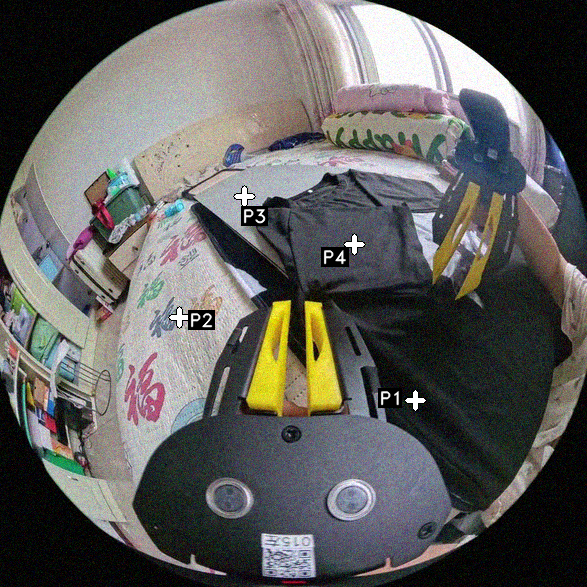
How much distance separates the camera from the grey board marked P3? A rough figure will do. approx. 72 centimetres
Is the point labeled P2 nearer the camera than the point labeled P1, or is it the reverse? the point labeled P1
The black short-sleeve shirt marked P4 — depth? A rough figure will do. approx. 32 centimetres
